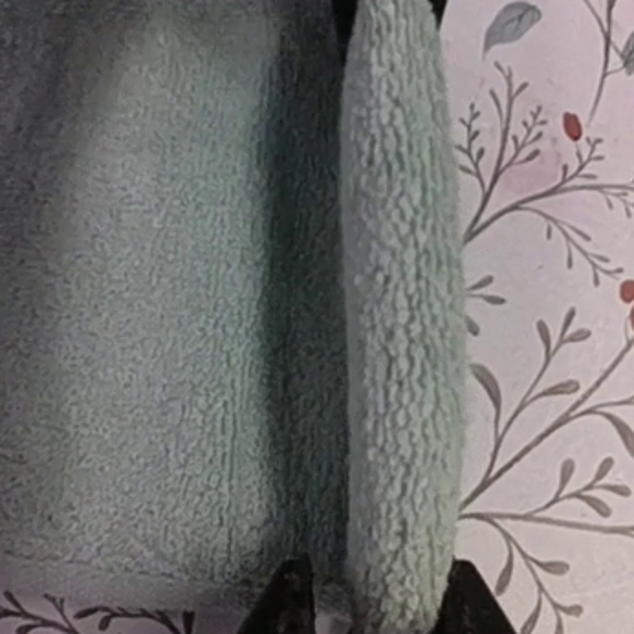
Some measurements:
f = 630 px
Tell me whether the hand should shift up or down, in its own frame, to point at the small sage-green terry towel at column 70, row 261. up
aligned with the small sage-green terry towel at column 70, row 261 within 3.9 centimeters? no
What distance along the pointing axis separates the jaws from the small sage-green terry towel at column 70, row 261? roughly 0.042 meters
